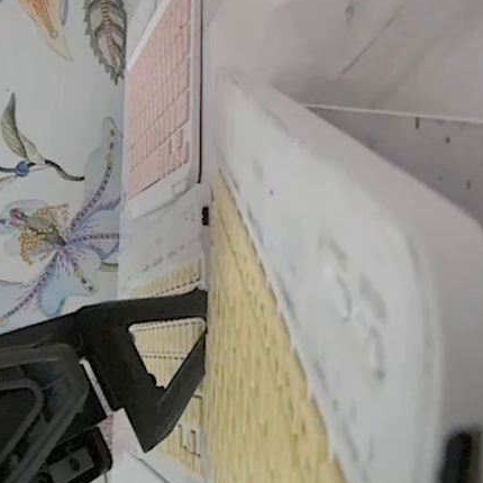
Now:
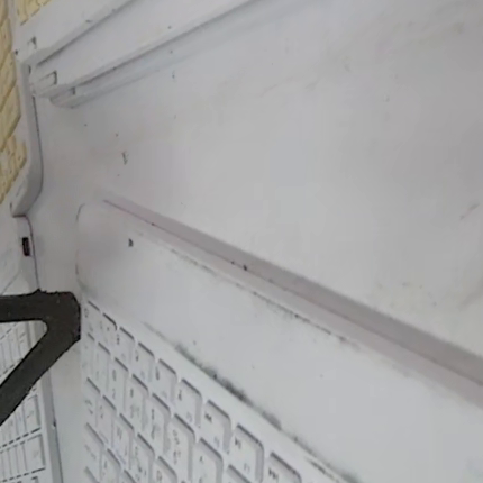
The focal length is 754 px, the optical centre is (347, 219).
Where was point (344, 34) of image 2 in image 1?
out of view
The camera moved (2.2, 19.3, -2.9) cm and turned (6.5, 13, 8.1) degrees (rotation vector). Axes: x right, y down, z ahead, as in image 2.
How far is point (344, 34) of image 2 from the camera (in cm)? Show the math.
Same point in image 1: out of view, so can't triangulate
Estimated depth ≈ 15.8 cm
